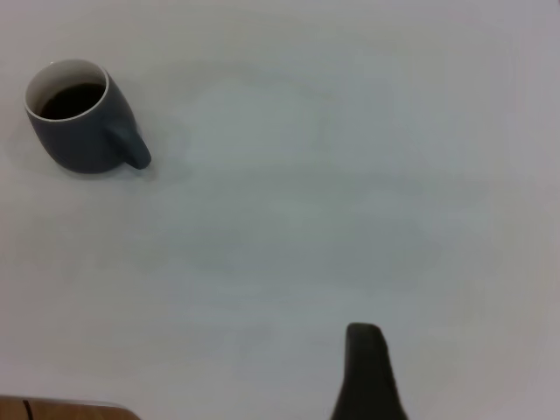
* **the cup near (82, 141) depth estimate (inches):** 19.9
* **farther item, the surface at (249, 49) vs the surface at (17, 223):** surface at (249, 49)
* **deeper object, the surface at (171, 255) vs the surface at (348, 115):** surface at (348, 115)
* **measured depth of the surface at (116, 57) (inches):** 24.9
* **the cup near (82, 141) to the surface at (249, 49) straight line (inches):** 9.4
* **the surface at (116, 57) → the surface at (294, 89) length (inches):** 8.5
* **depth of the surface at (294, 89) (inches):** 23.9
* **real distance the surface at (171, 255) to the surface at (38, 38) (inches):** 13.5
